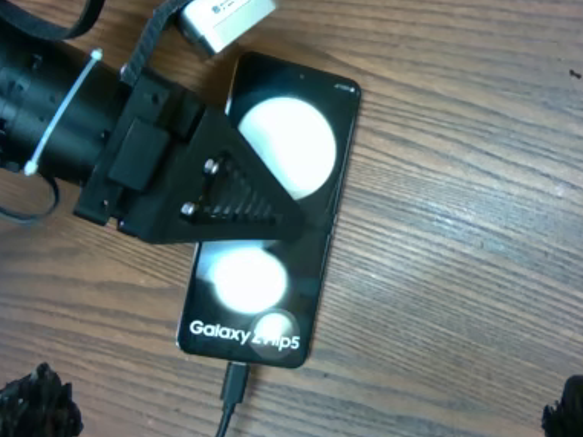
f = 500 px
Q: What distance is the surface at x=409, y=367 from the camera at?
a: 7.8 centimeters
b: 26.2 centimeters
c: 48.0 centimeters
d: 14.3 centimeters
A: b: 26.2 centimeters
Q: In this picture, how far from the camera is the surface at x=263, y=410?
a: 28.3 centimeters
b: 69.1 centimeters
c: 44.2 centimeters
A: a: 28.3 centimeters
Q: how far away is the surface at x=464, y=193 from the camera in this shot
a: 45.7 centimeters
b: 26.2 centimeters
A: b: 26.2 centimeters
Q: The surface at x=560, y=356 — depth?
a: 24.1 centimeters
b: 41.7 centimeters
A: a: 24.1 centimeters
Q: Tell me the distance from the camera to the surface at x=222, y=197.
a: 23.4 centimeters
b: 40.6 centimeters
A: a: 23.4 centimeters
